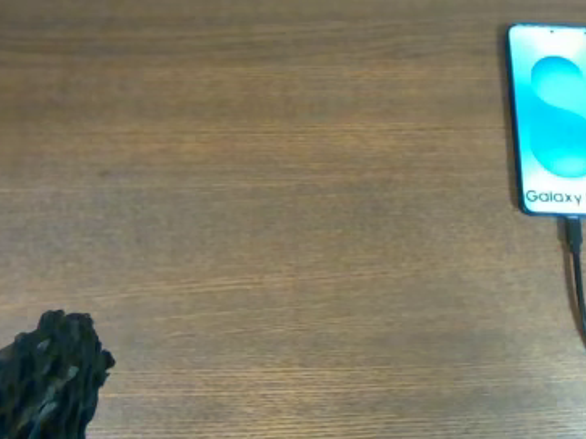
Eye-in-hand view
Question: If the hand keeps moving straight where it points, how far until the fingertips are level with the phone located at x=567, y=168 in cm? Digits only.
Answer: 27.0

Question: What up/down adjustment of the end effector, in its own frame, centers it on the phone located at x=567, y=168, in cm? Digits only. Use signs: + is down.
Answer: 10.5

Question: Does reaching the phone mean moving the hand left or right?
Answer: right

